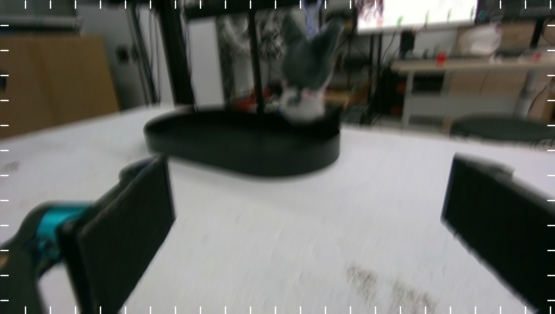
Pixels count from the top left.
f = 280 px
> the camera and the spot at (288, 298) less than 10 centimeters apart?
no
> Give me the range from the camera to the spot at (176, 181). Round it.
roughly 31 centimeters
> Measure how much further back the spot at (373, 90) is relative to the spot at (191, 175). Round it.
roughly 241 centimeters
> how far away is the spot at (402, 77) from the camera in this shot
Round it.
roughly 256 centimeters
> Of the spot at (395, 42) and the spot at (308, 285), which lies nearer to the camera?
the spot at (308, 285)
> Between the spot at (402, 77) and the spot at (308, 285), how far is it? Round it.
roughly 276 centimeters
